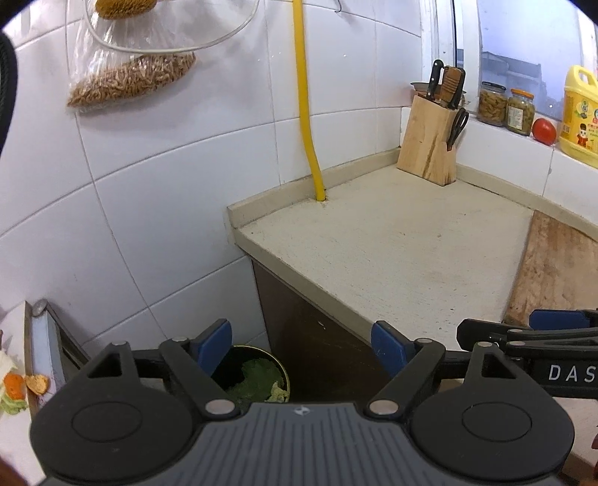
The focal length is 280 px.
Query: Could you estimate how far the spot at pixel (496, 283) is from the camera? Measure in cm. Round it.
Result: 33 centimeters
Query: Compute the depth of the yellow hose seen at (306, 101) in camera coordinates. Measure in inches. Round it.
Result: 18 inches
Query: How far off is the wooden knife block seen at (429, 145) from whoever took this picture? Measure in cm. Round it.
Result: 59 centimeters
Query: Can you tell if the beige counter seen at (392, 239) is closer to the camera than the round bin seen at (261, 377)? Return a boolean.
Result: True
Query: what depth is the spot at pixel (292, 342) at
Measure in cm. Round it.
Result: 59 centimeters
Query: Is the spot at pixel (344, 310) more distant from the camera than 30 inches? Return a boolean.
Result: False
